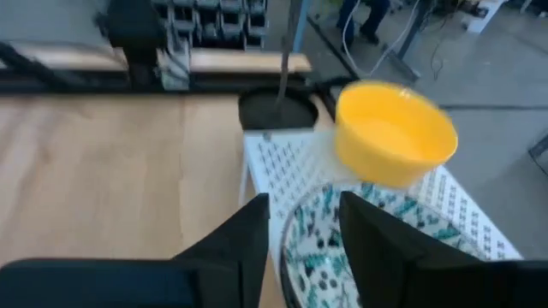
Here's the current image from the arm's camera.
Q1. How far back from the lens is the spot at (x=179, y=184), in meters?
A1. Roughly 0.403 m from the viewpoint.

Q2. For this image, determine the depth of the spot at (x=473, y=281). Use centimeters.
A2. The camera is 4.2 cm from the spot at (x=473, y=281).

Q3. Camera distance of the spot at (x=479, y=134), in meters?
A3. Depth: 2.172 m.

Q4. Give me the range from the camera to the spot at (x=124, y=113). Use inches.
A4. It's about 19.4 in away.

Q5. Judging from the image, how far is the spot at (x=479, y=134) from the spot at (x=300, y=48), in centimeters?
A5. Close to 173.3 cm.

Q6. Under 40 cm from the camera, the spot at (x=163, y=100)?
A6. nope

